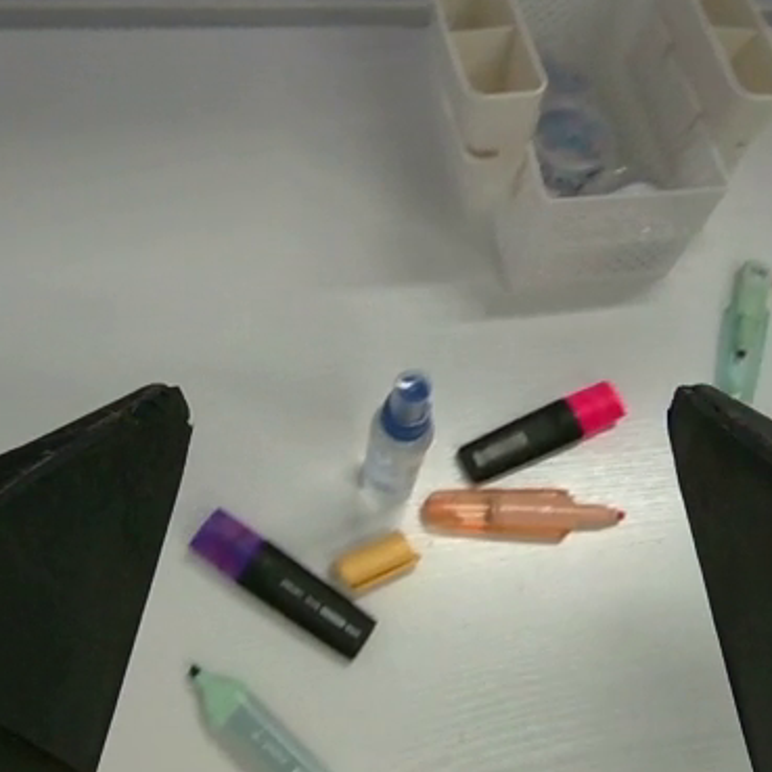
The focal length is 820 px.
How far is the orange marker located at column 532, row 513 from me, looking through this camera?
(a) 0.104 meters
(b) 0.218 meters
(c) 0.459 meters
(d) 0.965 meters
c
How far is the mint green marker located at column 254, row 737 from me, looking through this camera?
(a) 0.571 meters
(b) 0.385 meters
b
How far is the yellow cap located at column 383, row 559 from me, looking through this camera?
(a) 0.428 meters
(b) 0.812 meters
a
